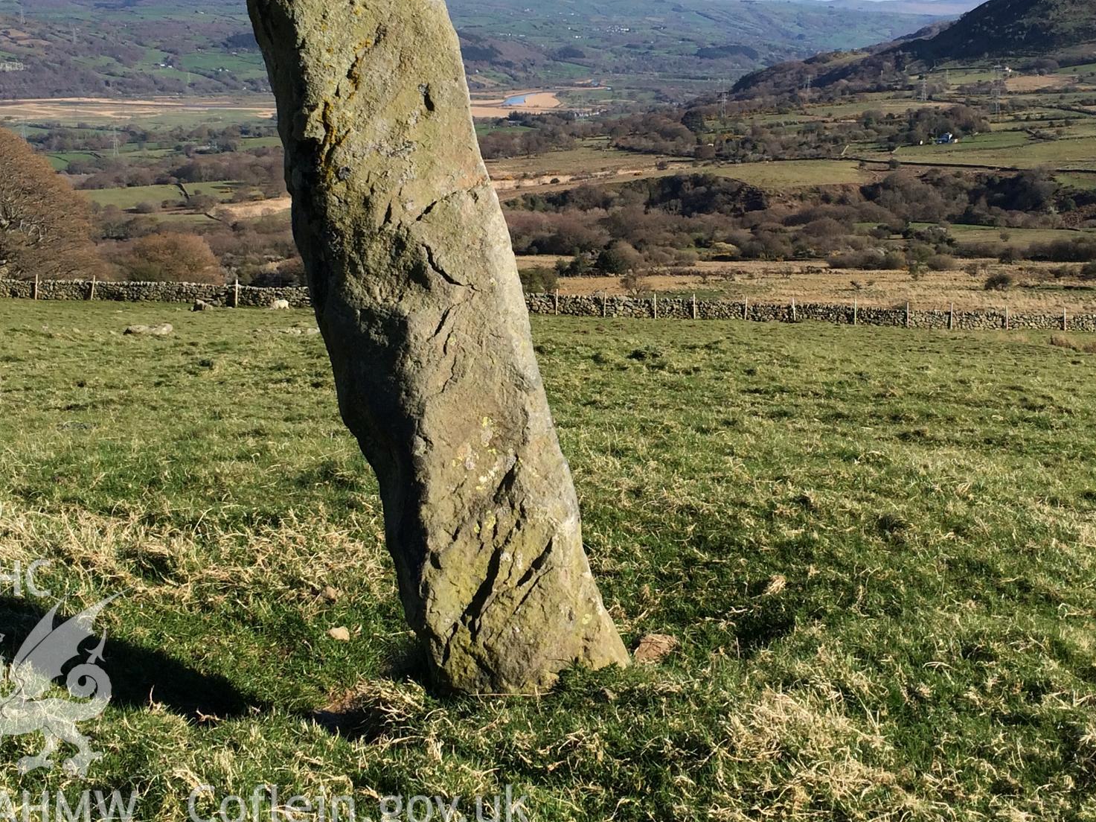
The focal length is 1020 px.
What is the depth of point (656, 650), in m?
8.242
